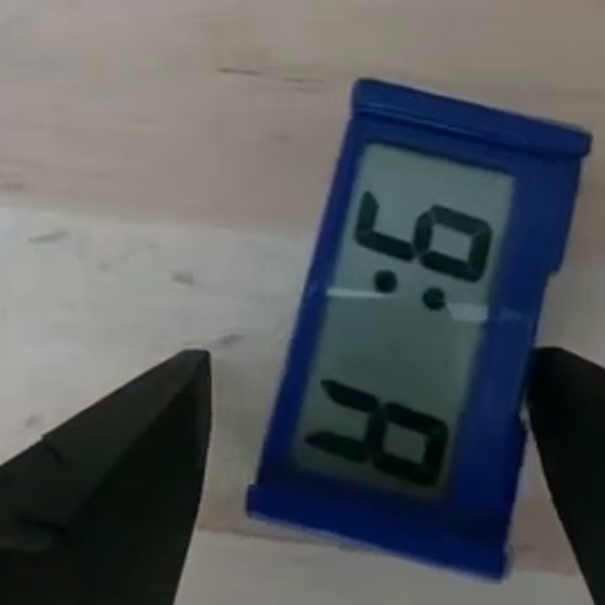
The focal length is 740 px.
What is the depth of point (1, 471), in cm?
6.7
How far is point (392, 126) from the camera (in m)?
0.102
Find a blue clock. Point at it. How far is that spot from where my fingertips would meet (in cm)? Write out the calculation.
Where the fingertips would meet: pixel (377, 374), depth ~ 11.0 cm
Blue clock: pixel (428, 358), depth ~ 9.7 cm
Ahead = object depth - fingertip depth = 9.7 - 11.0 = -1.3 cm
Right of the fingertips ~ 0.6 cm
Down from the fingertips ~ -0.4 cm
Total distance = sqrt(ahead**2 + right**2 + down**2) = sqrt((-1.3)**2 + 0.6**2 + (-0.4)**2) = 1.5 cm
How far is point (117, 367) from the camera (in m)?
0.114
